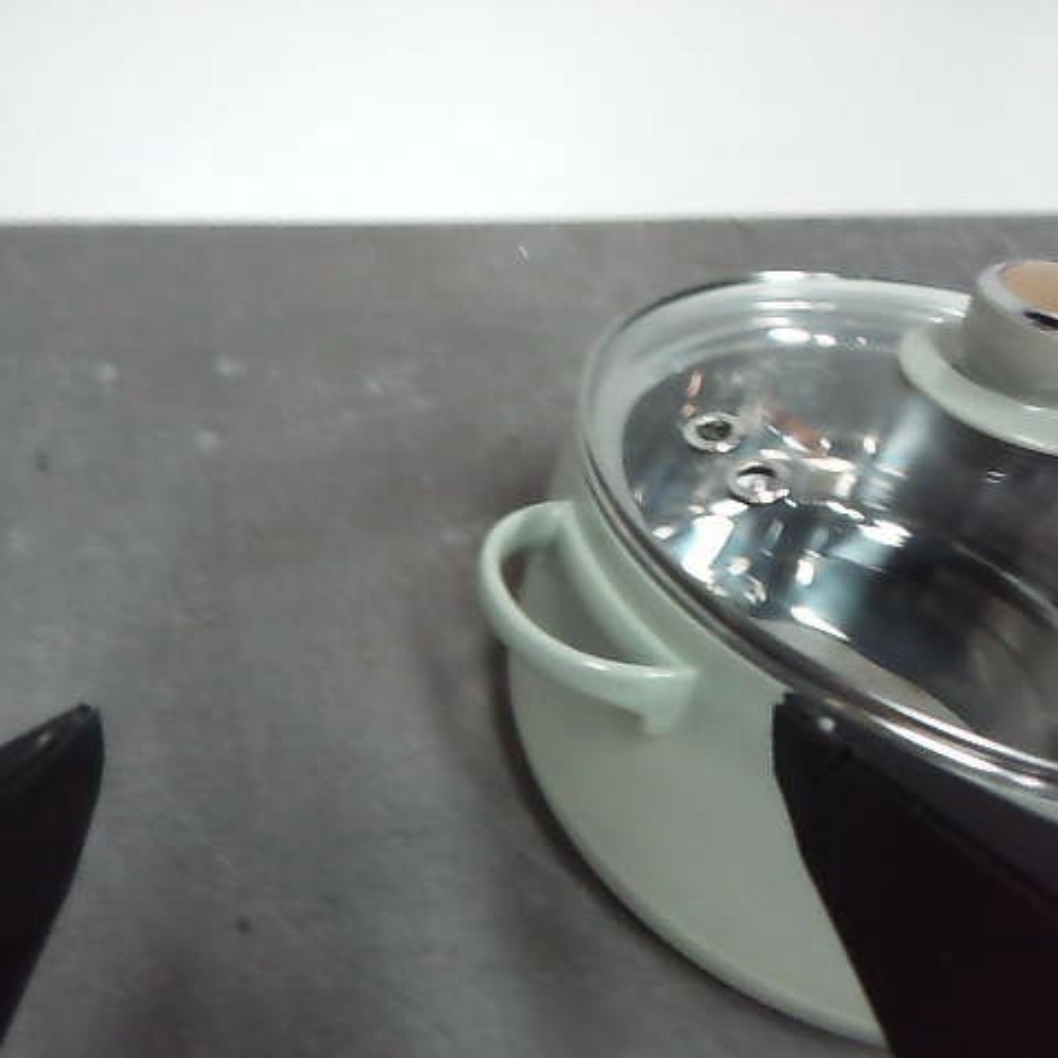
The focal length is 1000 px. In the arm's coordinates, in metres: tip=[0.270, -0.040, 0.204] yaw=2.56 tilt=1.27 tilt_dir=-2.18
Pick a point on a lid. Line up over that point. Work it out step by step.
Lid: pixel (865, 516)
Where the gripper would land: below the picture
Offset right in the picture: about 0.190 m
Offset up in the picture: about 0.244 m
Picture right, in the arm's axes = (cos(yaw), sin(yaw)) = (cos(2.56), sin(2.56)) = (-0.836, 0.549)
Picture up, in the arm's axes = (-sin(yaw), cos(yaw)) = (-0.549, -0.836)
Move = offset right * picture right + offset up * picture up = 0.190 * (-0.836, 0.549) + 0.244 * (-0.549, -0.836) = (-0.293, -0.100) m
Target = tip + move = (0.270, -0.040) + (-0.293, -0.100) = (-0.023, -0.140) m
Length of the move = sqrt((-0.293)^2 + (-0.100)^2) = 0.310 m
Lined up before the move (within 0.02 m)? 0.310 >= 0.02, so no
